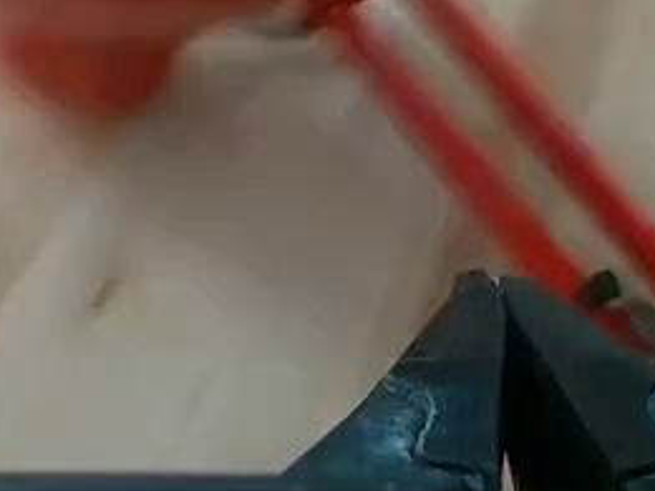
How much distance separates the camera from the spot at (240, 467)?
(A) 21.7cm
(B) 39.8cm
A

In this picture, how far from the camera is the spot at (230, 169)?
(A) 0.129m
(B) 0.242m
B

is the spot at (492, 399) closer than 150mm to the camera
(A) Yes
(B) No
A

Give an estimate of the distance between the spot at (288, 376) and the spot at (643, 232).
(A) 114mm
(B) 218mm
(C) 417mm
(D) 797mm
A

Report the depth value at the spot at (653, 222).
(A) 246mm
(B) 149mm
A

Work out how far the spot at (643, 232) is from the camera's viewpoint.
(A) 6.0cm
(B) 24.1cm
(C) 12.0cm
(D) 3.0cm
B

